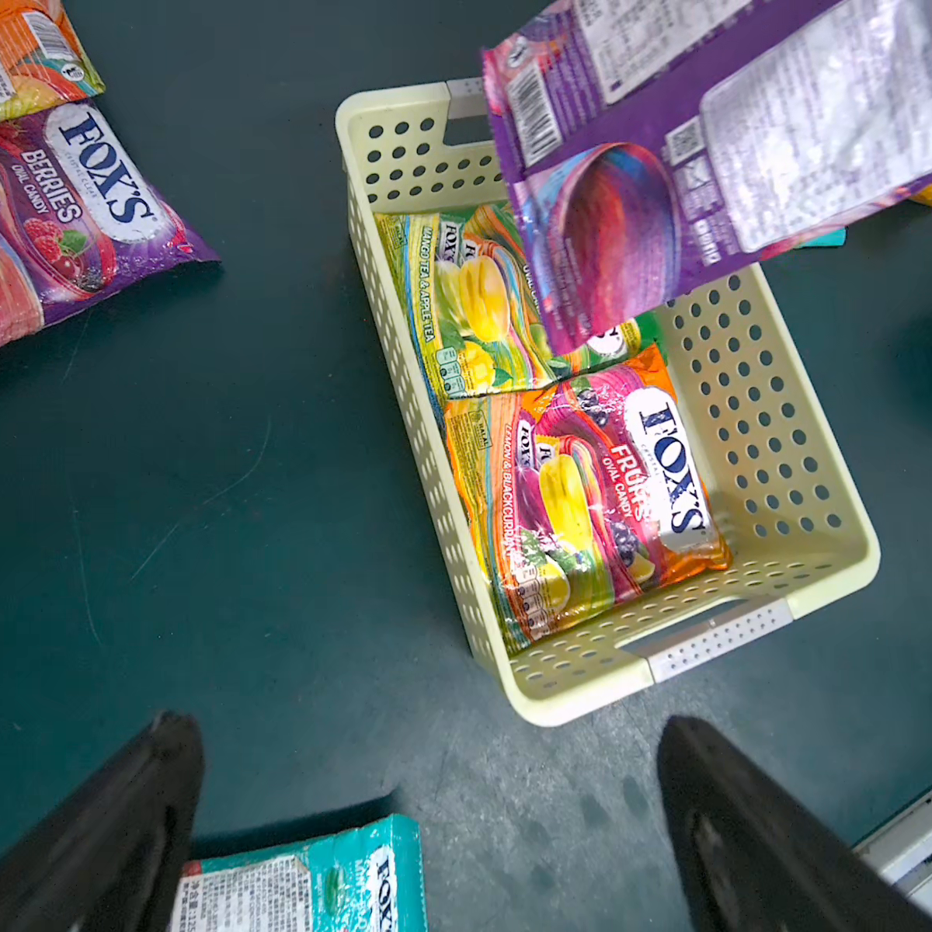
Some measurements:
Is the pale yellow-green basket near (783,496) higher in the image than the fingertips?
Yes.
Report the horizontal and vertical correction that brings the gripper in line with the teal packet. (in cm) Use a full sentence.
To center the teal packet on the tool axis, the gripper moves 4.1 cm left and 18.8 cm down.
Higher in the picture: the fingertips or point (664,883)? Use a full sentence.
In the picture, the fingertips appear higher than point (664,883).
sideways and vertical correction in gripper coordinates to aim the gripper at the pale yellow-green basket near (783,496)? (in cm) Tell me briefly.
Go 20.3 cm right and 7.0 cm down.
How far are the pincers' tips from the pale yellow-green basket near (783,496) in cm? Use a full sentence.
From the end effector fingertips to the pale yellow-green basket it is 29.0 cm.
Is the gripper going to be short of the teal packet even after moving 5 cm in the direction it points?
yes
